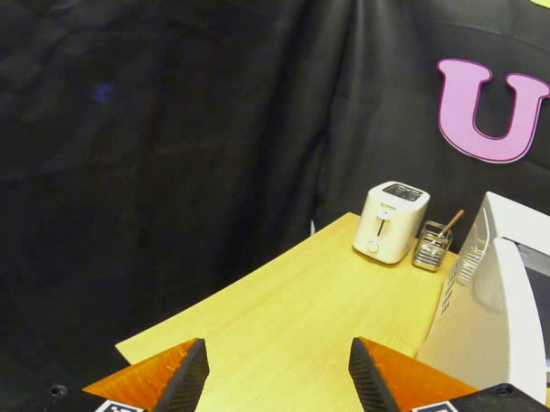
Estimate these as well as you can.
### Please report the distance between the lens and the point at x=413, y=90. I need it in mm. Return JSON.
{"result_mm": 718}

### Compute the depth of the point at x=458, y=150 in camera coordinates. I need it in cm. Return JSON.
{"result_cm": 68.0}

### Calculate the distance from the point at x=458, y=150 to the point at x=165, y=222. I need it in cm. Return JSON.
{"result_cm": 77.1}

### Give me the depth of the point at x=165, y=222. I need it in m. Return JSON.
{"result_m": 0.544}

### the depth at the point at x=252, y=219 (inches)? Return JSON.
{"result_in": 33.3}

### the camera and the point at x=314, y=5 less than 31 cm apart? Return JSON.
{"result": false}

